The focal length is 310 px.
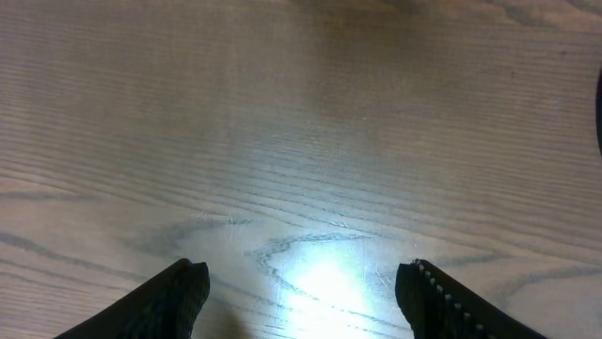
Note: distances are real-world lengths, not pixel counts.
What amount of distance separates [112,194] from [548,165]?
368mm

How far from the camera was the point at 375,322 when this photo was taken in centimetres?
27.1

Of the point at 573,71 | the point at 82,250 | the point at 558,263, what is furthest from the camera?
the point at 82,250

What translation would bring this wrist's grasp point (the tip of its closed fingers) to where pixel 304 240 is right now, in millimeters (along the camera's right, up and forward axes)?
(2, -27, 169)

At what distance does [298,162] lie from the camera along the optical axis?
0.254 m

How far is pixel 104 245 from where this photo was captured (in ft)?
0.919

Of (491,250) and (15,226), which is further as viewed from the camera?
(15,226)

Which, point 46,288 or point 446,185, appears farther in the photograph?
point 46,288

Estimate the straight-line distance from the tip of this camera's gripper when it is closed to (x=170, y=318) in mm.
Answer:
38

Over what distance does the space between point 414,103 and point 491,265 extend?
15.1 cm

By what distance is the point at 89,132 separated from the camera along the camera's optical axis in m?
0.264

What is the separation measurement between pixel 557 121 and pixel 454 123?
0.255ft

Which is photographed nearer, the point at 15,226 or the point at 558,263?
the point at 558,263

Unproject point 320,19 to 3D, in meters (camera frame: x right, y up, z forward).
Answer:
(0.013, 0.117, 0.237)

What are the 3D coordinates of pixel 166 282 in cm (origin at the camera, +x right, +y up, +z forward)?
(-3.5, -2.9, 7.7)

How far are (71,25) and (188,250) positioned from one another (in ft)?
0.699

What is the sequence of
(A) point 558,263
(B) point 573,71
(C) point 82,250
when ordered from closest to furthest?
(B) point 573,71, (A) point 558,263, (C) point 82,250

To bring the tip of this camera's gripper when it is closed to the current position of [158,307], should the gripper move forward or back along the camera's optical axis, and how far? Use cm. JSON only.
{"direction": "back", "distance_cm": 2.2}

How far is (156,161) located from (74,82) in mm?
96

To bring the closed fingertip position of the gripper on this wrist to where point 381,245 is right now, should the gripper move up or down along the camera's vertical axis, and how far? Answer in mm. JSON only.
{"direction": "down", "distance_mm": 30}

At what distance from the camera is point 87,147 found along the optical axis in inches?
10.49

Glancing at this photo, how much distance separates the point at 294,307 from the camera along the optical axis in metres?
0.275

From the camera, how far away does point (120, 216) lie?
27.4 cm

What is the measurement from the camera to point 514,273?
0.254 m

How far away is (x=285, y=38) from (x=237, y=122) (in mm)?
78

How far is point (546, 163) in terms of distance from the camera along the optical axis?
0.240m

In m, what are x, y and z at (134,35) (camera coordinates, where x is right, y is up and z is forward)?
(-0.138, 0.111, 0.249)
